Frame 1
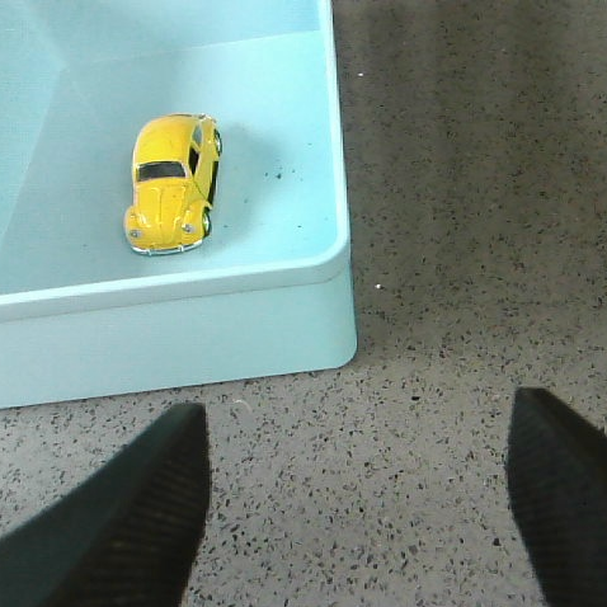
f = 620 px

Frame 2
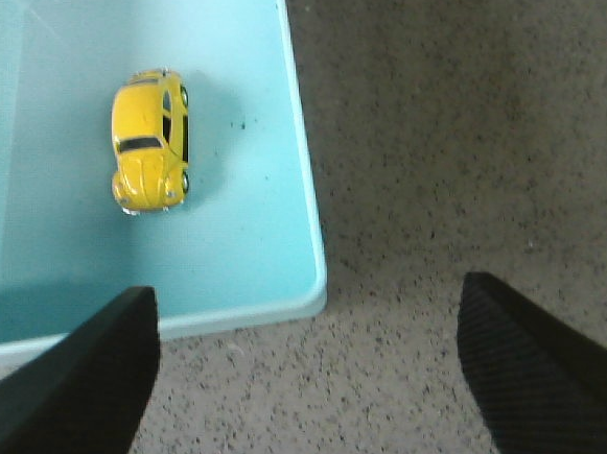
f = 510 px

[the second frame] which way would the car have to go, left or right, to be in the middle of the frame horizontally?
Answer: right
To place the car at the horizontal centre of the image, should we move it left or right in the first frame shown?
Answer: right
